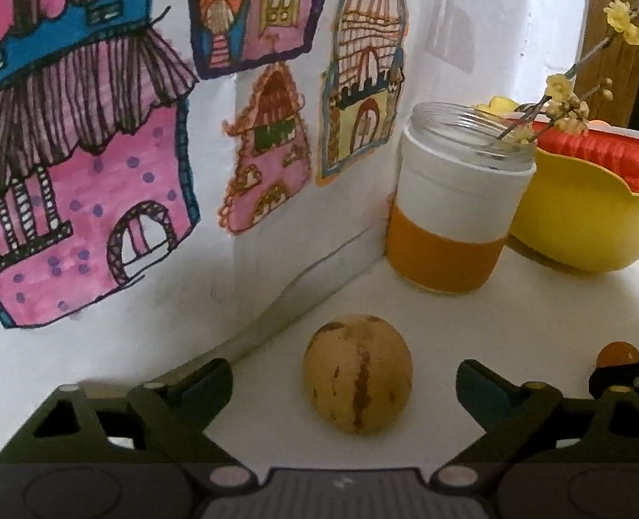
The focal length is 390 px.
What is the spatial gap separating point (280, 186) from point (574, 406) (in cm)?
12.3

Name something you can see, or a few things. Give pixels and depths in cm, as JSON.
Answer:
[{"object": "tan fruit", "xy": [358, 373], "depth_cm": 14.4}]

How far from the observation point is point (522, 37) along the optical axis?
340 millimetres

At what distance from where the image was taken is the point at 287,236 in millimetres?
166

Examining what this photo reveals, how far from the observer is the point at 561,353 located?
200mm

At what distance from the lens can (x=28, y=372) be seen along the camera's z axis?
0.090 m

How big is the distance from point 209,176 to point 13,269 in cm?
6.6

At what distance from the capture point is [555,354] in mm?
200

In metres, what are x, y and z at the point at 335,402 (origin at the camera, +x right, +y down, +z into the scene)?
(0.006, 0.057, 0.146)

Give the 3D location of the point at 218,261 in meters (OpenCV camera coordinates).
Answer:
(-0.035, 0.001, 0.133)

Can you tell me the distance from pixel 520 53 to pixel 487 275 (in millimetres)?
297

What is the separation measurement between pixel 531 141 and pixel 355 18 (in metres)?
0.126

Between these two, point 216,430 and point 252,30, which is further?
point 216,430

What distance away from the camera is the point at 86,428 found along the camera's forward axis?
0.067 metres

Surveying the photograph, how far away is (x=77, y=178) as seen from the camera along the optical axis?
8.6cm

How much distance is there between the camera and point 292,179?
0.494 feet

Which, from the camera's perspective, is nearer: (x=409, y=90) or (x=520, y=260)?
(x=409, y=90)
